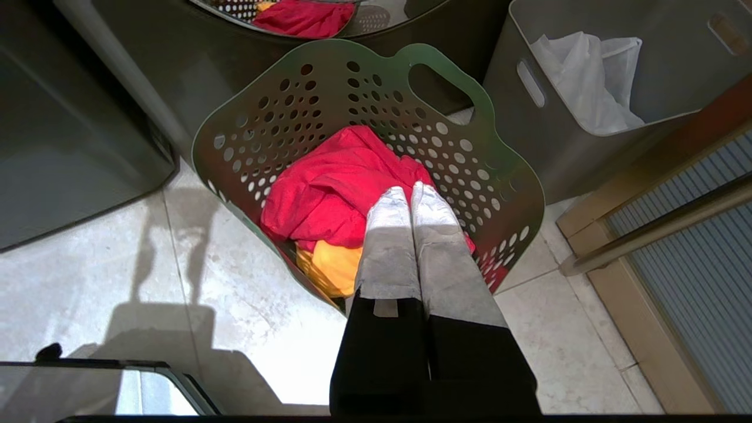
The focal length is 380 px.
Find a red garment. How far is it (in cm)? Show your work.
Position in the image: (325, 194)
Opposite edges: (286, 238), (391, 151)
Apparent size = √((391 − 286)² + (238 − 151)²) = 136 px
Physical size ≈ 21.0 cm
Depth = focal length × physical size / apparent size = 380 × 21.0 / 136 = 58.7 cm
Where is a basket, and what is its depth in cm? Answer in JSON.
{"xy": [332, 87], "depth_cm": 56.4}
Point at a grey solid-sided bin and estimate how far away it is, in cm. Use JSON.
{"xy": [690, 68], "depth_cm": 67.7}
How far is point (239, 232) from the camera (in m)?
0.710
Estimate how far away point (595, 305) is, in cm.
71.3
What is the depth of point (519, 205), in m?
0.479
